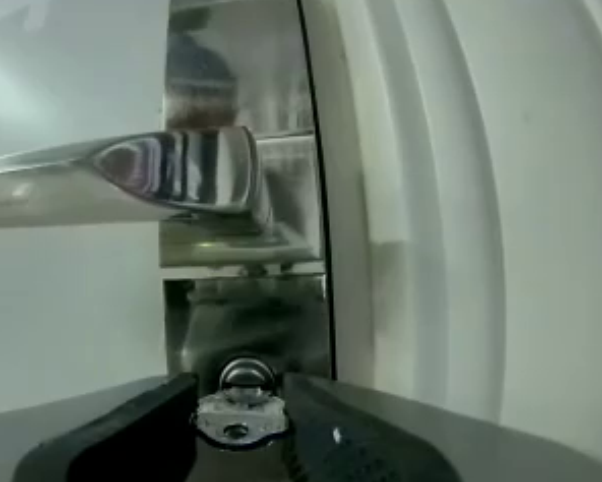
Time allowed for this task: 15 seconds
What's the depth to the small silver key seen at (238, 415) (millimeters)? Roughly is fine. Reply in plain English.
The range from the camera to the small silver key seen at (238, 415) is 98mm.

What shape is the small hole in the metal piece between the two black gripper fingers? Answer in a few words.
A small rounded oval

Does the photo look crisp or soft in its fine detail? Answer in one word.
Soft

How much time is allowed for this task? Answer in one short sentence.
The time allowed is 15 seconds.

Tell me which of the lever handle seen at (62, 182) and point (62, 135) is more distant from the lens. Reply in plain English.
Between the lever handle seen at (62, 182) and point (62, 135), the object deeper in the scene is point (62, 135).

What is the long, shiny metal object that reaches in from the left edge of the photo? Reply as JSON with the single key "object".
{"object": "door handle"}

